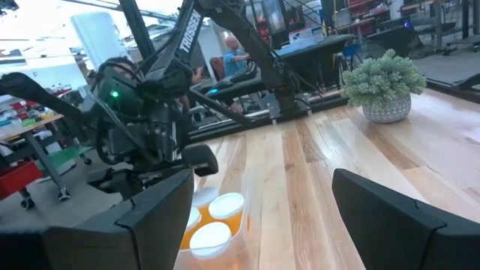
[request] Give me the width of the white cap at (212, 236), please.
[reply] ~4.4 cm
